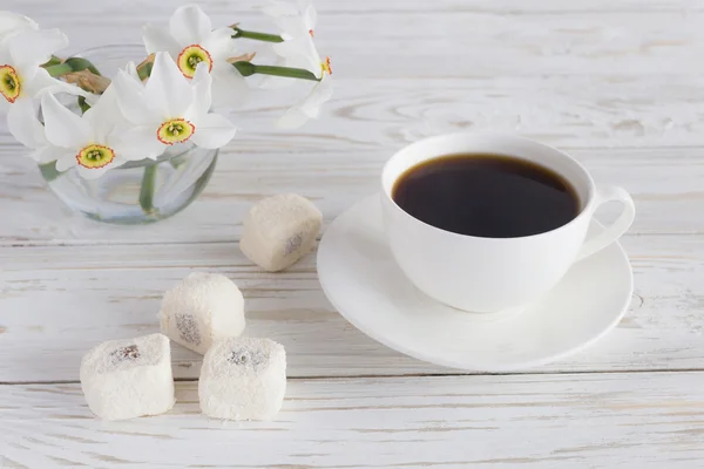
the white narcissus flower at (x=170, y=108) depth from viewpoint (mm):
641
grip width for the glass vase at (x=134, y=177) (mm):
96
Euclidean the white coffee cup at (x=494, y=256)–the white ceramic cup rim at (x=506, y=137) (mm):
88
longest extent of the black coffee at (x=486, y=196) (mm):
86
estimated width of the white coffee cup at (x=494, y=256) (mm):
109
